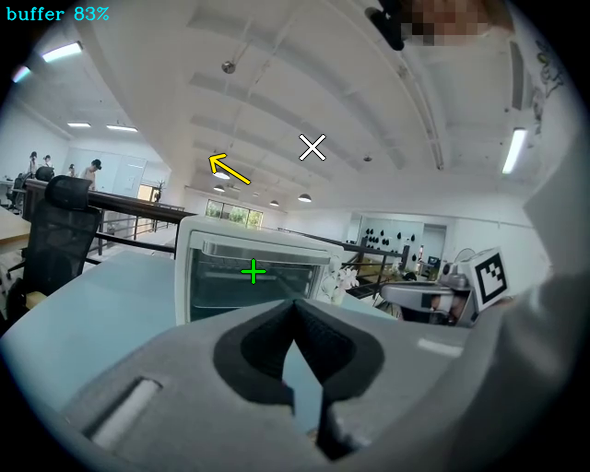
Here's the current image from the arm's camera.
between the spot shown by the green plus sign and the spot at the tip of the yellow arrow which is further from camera The spot at the tip of the yellow arrow is deeper.
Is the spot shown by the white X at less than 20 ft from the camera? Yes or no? yes
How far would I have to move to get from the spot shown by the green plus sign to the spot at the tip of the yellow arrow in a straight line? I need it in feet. It's about 18.9 ft.
